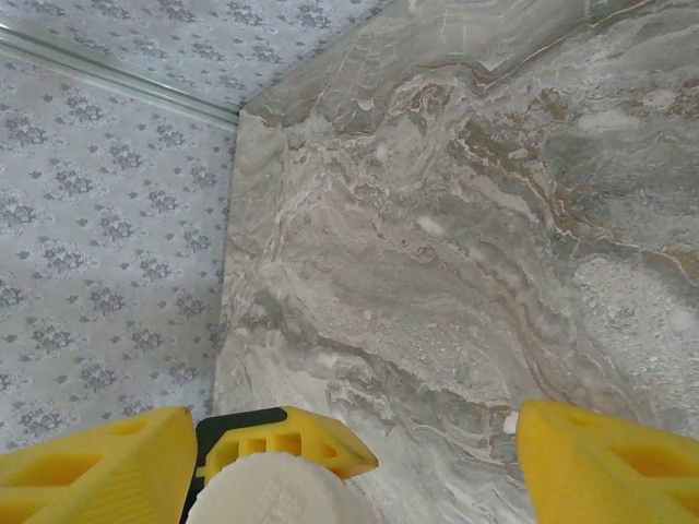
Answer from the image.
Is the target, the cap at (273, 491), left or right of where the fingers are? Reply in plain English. Going by the photo, left.
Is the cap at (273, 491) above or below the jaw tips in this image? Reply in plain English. In the image, the cap at (273, 491) is below the jaw tips.
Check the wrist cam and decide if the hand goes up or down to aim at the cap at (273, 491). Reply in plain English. Head down to aim at the cap at (273, 491).
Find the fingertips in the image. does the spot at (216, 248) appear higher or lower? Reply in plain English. In the image, the spot at (216, 248) appears higher than the fingertips.
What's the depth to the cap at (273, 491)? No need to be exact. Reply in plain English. I'd estimate 10 cm.
